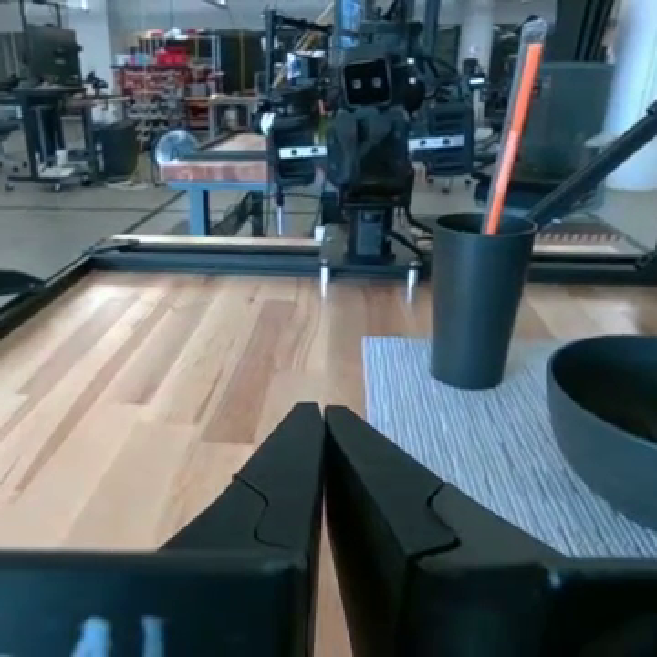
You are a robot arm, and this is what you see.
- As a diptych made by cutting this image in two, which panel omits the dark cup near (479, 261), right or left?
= left
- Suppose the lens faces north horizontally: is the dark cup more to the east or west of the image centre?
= east
